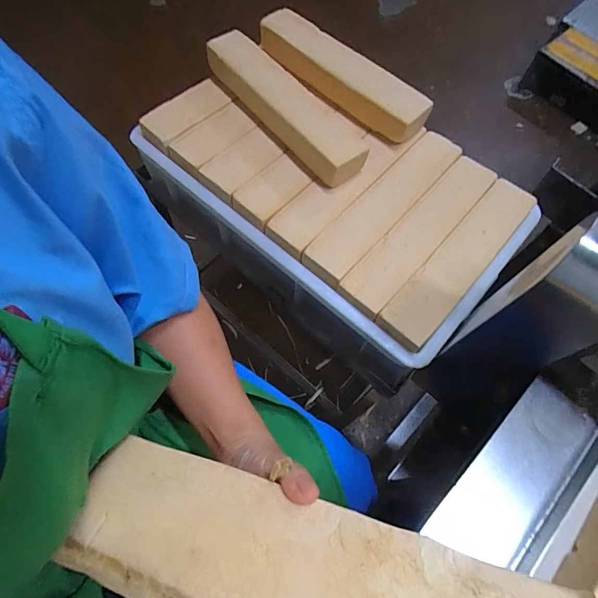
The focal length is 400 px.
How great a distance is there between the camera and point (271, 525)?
0.866 ft

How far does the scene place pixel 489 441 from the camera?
407mm

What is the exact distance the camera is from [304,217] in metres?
0.63

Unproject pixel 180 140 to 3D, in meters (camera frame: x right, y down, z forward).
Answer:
(-0.205, -0.273, 0.682)

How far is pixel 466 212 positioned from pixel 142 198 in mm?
542

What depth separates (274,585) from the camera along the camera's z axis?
238 millimetres

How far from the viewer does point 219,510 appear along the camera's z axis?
27.6 cm

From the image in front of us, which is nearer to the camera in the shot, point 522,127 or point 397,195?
point 397,195

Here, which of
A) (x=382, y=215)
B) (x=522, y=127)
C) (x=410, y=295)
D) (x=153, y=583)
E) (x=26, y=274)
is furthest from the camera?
(x=522, y=127)

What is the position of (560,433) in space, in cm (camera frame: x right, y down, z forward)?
(27.8, 14.3, 42.1)

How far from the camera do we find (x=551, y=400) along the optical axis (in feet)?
1.43

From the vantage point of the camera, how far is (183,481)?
0.968 feet

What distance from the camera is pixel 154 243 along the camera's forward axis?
326mm

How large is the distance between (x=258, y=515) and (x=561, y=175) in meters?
0.87

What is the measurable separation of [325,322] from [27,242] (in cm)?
113.2

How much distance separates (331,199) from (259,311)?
0.79m

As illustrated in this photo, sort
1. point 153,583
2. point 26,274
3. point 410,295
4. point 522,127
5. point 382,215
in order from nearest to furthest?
point 26,274 < point 153,583 < point 410,295 < point 382,215 < point 522,127

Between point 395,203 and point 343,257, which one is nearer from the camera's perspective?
point 343,257

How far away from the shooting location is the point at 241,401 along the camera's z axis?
0.37 metres

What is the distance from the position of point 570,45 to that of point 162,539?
115.66 inches

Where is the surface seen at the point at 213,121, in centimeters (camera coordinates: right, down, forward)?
(-15.6, -32.5, 72.2)

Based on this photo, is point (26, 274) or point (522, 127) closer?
point (26, 274)

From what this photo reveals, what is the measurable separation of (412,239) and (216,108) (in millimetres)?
433
